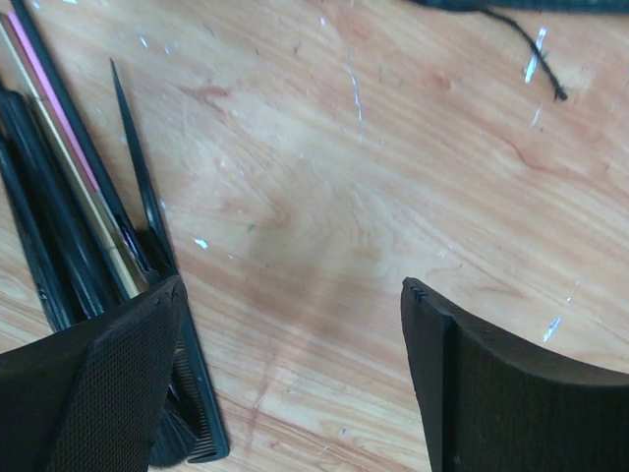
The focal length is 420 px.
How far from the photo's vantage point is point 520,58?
0.669 ft

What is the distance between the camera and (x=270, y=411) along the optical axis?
22.6 centimetres

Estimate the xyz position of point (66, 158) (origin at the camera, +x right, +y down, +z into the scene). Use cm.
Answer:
(-11.6, -3.6, 19.5)

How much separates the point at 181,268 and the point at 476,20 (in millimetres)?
186

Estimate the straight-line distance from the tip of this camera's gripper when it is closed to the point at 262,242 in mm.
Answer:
66

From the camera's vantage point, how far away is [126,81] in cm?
19.3

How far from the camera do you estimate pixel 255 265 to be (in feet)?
0.695

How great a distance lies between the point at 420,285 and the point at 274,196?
0.315ft

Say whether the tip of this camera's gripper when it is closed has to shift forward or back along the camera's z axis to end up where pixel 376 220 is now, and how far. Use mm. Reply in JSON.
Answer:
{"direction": "forward", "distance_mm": 63}

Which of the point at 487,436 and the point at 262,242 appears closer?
the point at 487,436

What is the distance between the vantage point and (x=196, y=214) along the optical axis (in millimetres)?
206

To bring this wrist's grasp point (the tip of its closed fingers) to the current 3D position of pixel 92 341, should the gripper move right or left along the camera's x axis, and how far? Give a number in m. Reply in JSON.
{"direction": "left", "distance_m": 0.039}

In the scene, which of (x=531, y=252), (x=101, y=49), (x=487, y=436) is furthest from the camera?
(x=531, y=252)

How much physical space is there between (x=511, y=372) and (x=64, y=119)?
0.207m

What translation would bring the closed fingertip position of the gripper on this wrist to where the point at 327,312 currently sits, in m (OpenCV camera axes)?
(0.014, 0.021, 0.069)

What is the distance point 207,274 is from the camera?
0.211 metres

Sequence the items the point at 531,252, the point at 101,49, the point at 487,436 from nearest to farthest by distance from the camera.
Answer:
the point at 487,436, the point at 101,49, the point at 531,252

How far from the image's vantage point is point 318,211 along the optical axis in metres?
0.210

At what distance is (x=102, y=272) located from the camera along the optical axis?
0.202 metres

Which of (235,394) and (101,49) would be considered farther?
(235,394)

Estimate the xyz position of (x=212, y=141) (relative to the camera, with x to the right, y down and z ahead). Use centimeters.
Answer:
(-4.8, -4.5, 20.0)

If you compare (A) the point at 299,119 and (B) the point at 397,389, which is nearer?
(A) the point at 299,119

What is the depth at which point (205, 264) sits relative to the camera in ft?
0.689

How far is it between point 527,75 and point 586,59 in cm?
3.1

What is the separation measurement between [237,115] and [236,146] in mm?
14

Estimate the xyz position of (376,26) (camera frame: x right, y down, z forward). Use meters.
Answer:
(0.029, -0.098, 0.197)

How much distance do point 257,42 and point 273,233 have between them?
9.0 centimetres
